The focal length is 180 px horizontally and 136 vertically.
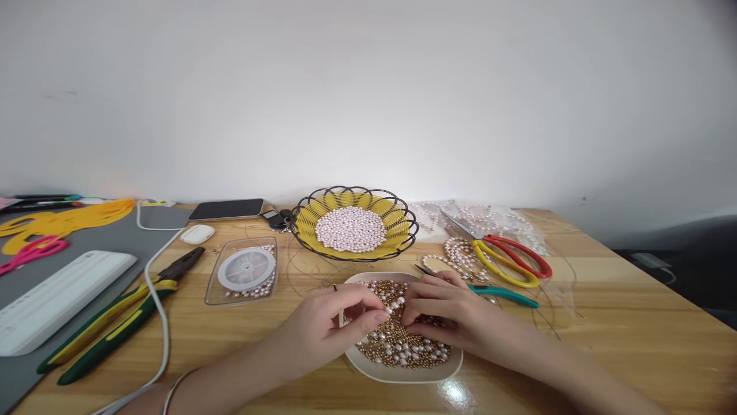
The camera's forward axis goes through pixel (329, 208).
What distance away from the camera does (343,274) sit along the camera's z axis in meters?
0.282

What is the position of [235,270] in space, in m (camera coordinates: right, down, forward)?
(-0.147, 0.128, 0.281)

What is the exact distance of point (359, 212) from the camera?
374 millimetres

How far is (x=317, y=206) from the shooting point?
0.361m

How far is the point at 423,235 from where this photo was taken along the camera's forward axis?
34.8cm

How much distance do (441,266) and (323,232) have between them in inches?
8.19

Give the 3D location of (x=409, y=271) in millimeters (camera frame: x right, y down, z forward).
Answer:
(126, 132, 285)

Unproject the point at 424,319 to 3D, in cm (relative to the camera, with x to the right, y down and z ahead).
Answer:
(11.8, 18.3, 22.4)

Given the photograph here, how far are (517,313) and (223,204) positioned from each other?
81.1cm

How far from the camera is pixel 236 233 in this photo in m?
0.357

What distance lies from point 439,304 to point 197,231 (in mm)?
397

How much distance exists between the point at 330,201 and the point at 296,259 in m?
0.163

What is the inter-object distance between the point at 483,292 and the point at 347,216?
25.1 cm

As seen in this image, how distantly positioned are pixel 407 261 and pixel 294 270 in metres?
0.187

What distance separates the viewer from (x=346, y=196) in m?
0.389

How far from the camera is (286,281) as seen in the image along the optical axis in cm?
27.5

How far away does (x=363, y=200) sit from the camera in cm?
38.3

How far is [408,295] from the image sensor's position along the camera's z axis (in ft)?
0.740
